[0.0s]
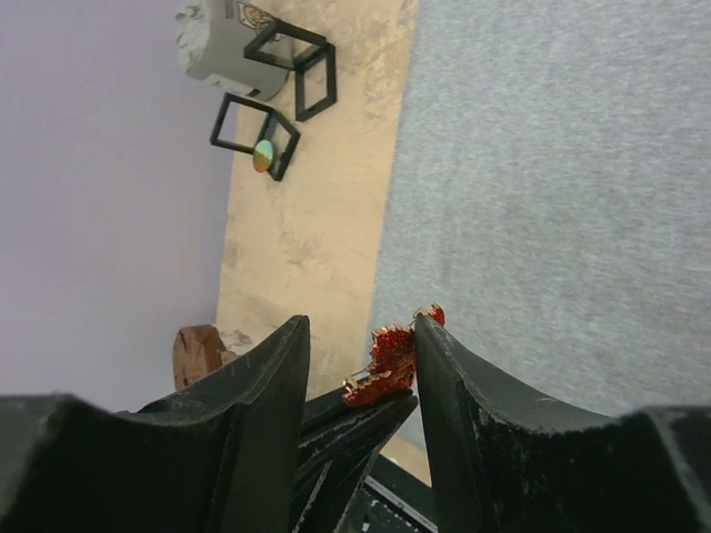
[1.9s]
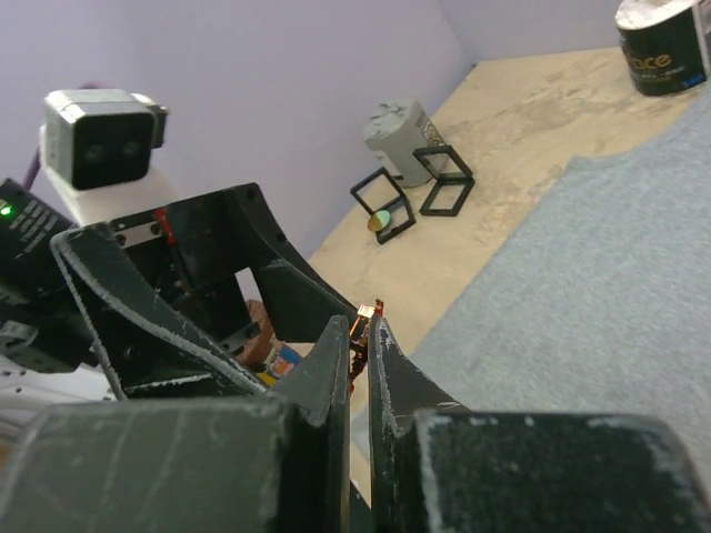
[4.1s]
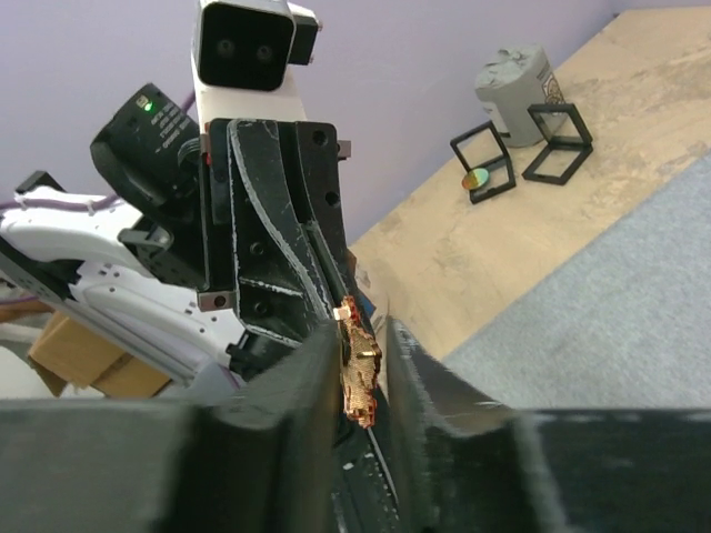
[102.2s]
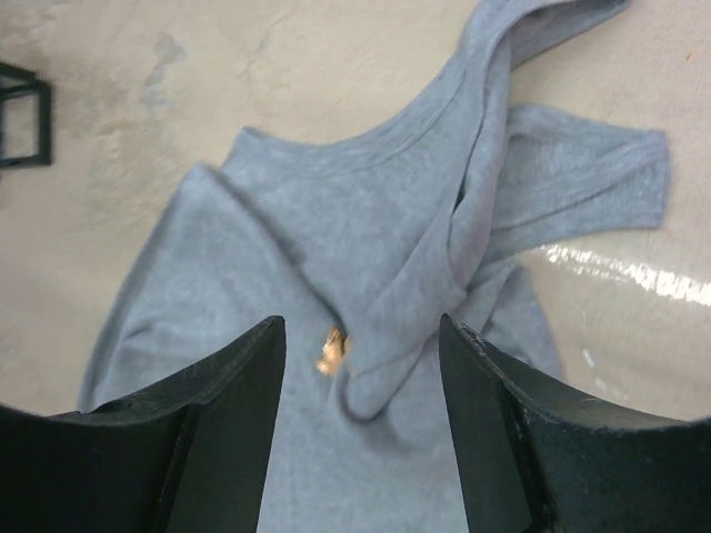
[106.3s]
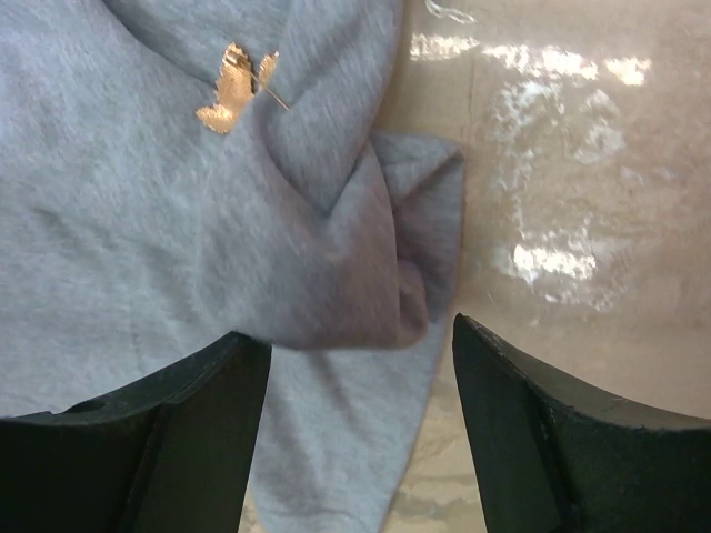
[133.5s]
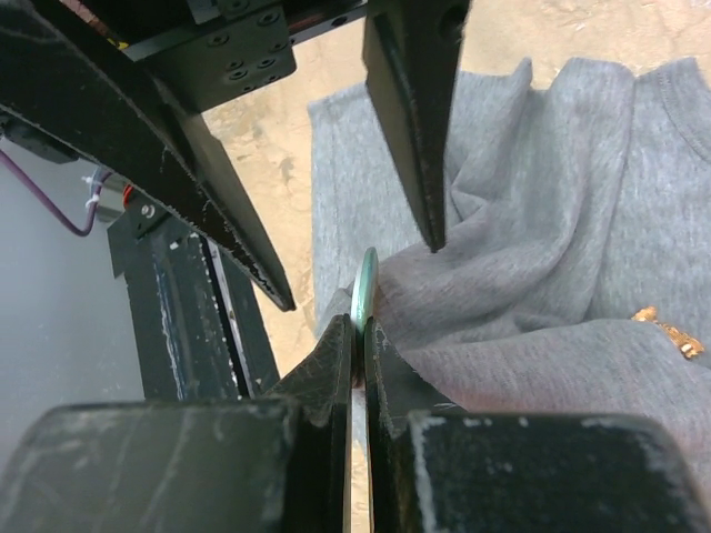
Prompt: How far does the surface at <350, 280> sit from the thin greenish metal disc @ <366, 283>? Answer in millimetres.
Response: That's roughly 171 mm.

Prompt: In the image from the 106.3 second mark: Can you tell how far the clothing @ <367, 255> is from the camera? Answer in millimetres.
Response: It's roughly 139 mm from the lens.

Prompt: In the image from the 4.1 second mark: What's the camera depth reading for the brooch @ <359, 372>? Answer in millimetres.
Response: The depth is 148 mm.

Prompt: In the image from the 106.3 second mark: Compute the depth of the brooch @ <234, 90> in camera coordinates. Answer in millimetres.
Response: About 152 mm from the camera.

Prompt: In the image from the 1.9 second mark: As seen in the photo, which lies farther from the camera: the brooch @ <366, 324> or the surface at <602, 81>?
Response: It's the surface at <602, 81>.

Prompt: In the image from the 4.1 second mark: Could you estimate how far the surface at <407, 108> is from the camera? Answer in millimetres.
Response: The camera is 748 mm from the surface at <407, 108>.

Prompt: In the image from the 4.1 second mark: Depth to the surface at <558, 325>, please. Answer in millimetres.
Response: I'd say 449 mm.

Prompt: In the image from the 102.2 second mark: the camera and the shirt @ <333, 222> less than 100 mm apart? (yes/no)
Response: No.

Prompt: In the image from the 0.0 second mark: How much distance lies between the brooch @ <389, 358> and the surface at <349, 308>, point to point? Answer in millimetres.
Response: Estimated: 308 mm.

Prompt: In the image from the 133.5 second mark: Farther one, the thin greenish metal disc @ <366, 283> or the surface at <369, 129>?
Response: The surface at <369, 129> is the more distant one.

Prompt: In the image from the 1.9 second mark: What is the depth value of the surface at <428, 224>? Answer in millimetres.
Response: Approximately 666 mm.

